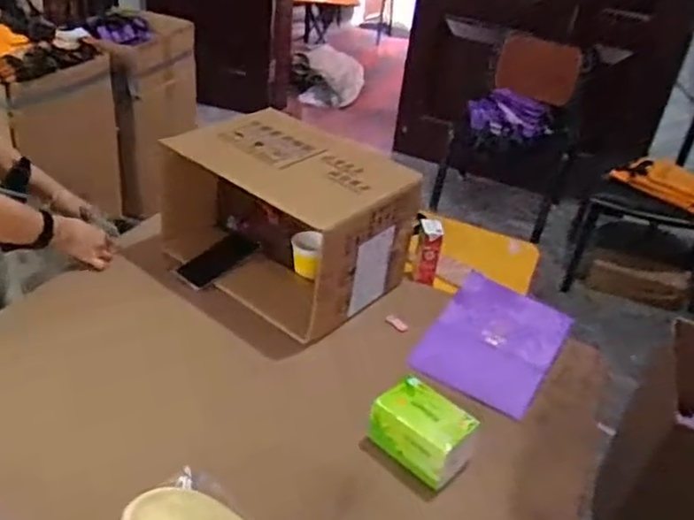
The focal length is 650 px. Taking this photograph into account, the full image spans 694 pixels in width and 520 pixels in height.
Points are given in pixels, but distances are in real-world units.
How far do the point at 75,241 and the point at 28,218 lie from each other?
4.12 inches

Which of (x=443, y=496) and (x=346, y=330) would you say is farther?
(x=346, y=330)

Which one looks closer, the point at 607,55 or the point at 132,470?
the point at 132,470

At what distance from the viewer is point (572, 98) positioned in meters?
1.94

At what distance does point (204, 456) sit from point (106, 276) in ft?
1.06

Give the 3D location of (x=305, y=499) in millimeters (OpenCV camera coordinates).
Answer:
(-59, 344, 933)

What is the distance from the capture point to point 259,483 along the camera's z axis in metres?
0.96

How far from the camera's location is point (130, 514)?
0.70 metres

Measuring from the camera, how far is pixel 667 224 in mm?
1944

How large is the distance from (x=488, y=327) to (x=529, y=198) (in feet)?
4.38

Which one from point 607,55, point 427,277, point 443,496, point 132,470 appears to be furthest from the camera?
point 607,55

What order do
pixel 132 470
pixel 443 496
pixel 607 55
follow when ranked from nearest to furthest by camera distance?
pixel 443 496, pixel 132 470, pixel 607 55

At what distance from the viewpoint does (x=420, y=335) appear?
3.635 ft

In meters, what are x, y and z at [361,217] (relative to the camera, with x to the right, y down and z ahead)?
(0.022, -0.065, 1.001)

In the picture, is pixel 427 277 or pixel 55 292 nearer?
pixel 55 292

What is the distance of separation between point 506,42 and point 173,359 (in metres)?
1.60

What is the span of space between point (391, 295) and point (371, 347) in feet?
0.43

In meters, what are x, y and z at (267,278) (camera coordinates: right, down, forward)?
(-0.142, 0.033, 1.166)

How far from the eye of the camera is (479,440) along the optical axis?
88.2 centimetres

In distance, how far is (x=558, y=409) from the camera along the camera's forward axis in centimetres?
100.0

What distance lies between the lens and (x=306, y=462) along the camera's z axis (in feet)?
3.07

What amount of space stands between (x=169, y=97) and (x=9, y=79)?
592 millimetres

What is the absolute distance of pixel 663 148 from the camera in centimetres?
210.2
